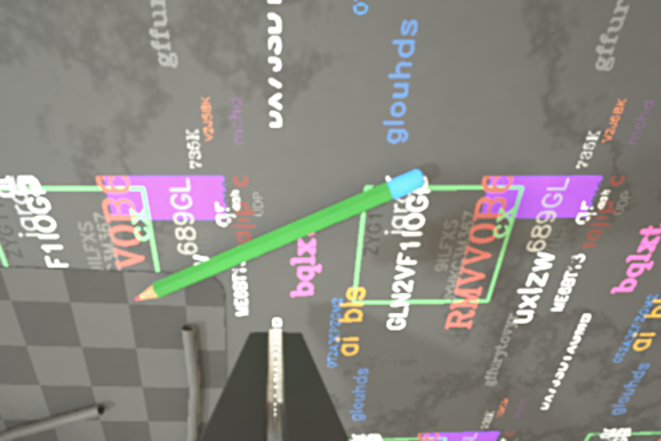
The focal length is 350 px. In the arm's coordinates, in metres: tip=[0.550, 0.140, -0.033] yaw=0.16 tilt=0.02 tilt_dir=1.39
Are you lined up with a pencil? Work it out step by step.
Pencil: pixel (288, 233)
Where the gripper would land: (275, 277)
Gap right in the picture: about 0.005 m
Gap up in the picture: about 0.025 m
Picture right, in the arm's axes = (cos(yaw), sin(yaw)) = (cos(0.16), sin(0.16)) = (0.987, 0.159)
Picture up, in the arm's axes = (-sin(yaw), cos(yaw)) = (-0.159, 0.987)
Move = gap right * picture right + gap up * picture up = 0.005 * (0.987, 0.159) + 0.025 * (-0.159, 0.987) = (0.001, 0.025) m
Target = tip + move = (0.550, 0.140) + (0.001, 0.025) = (0.551, 0.165) m
Length of the move = sqrt(0.001^2 + 0.025^2) = 0.025 m
Lined up (within 0.02 m)? 0.025 >= 0.02, so no
